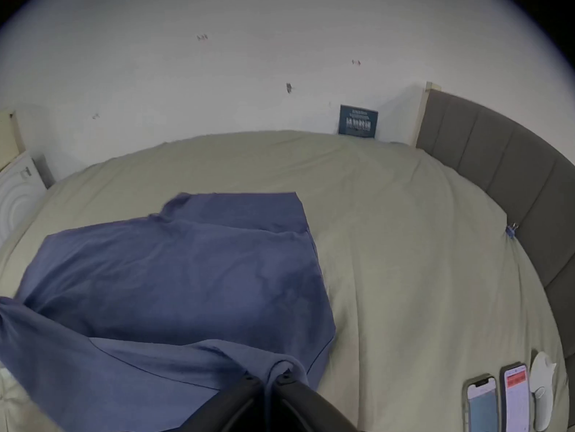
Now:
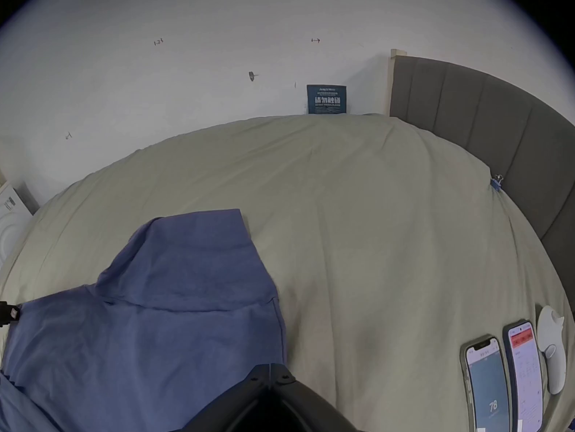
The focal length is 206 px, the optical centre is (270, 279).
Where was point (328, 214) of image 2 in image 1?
[361, 244]
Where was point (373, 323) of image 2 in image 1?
[395, 353]
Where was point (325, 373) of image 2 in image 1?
[352, 394]
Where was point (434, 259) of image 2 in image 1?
[450, 299]
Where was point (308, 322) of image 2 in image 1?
[340, 347]
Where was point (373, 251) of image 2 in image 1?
[399, 286]
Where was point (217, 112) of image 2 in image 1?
[249, 118]
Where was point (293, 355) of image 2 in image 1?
[325, 377]
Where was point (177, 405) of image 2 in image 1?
hidden
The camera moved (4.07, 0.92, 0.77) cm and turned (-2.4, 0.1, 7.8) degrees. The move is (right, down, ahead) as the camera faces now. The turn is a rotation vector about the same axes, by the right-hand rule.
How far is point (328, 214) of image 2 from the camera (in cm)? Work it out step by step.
Same point in image 1: (361, 244)
Lens distortion: too large to triangulate
Depth by eye ≈ 25.2 cm
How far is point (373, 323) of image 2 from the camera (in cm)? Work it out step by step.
Same point in image 1: (395, 353)
Lens distortion: too large to triangulate
Depth by eye ≈ 17.3 cm
